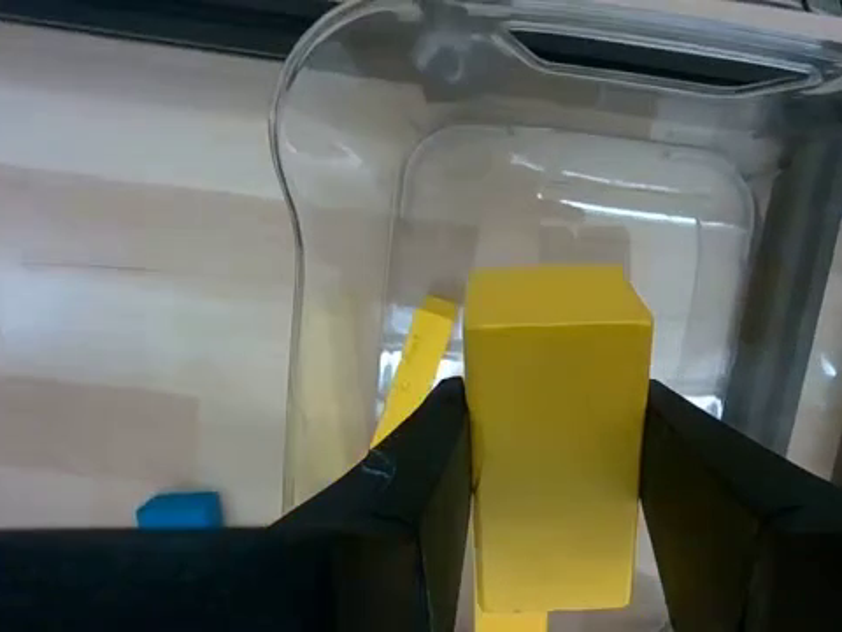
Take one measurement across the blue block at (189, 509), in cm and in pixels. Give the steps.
Real span ≈ 3.5 cm
Edges: (137, 509), (220, 509)
Span in the image = 220 − 137 = 83 px
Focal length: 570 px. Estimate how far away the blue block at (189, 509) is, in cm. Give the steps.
Depth = focal length × real span / span in the image = 570 × 3.5 / 83 = 24.0 cm
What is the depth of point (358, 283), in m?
0.238
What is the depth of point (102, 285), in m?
0.236
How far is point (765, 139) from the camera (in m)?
0.226
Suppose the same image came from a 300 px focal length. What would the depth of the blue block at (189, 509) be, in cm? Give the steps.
Depth = focal length × real span / span in the image = 300 × 3.5 / 83 = 12.7 cm
